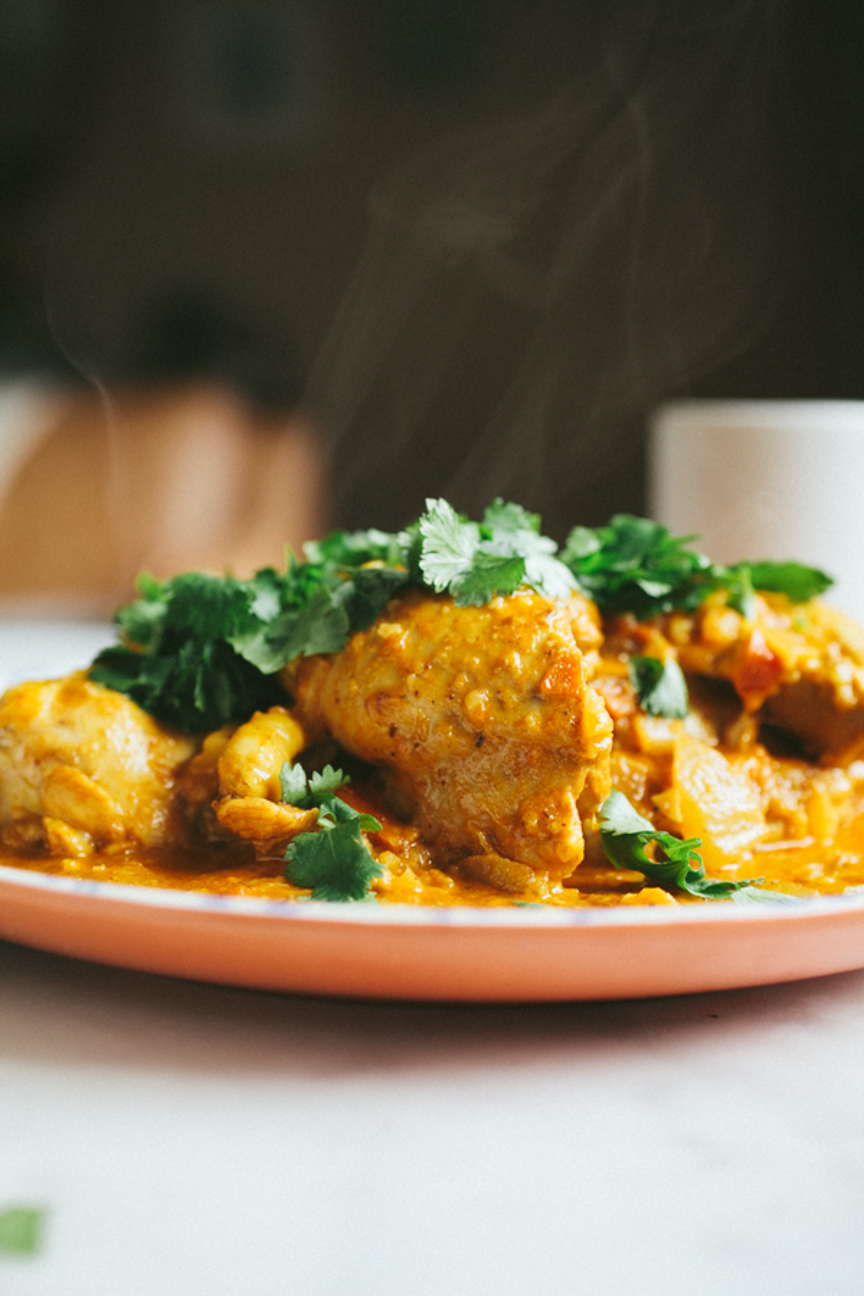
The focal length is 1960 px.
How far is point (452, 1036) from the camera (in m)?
0.407
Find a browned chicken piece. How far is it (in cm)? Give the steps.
Pixel: (474, 726)
Edges: (356, 634), (581, 824)
Size in pixels = sqrt((581 - 356)**2 + (824 - 634)**2) = 294 px
True size ~ 6.7 cm
Depth = focal length * true size / size in pixels = 1960 * 6.7 / 294 = 44.7 cm
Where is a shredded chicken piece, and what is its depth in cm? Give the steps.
Pixel: (259, 755)
Edges: (228, 795), (290, 712)
Size in pixels = sqrt((290 - 228)**2 + (795 - 712)**2) = 104 px
True size ~ 2.4 cm
Depth = focal length * true size / size in pixels = 1960 * 2.4 / 104 = 45.2 cm
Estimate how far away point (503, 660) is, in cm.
44.0
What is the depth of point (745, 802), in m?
0.489
